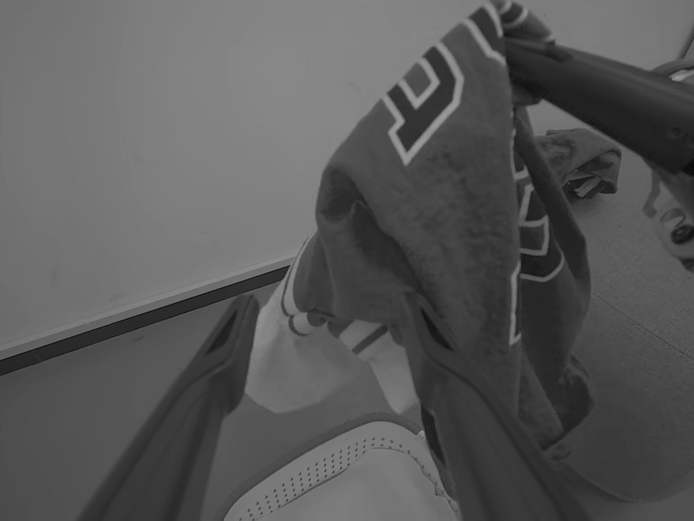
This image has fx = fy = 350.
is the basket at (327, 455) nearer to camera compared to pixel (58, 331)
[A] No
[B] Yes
[B] Yes
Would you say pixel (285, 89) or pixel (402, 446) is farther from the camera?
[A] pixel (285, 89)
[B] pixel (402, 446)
[A] pixel (285, 89)
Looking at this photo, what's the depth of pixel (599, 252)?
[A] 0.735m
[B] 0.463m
[B] 0.463m
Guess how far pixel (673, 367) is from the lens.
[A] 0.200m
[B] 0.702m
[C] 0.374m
[C] 0.374m
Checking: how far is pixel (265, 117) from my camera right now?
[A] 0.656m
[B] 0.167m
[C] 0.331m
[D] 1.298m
[A] 0.656m
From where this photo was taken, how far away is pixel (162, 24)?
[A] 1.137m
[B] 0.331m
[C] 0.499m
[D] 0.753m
[C] 0.499m
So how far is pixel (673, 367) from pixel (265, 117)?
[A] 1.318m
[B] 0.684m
[B] 0.684m
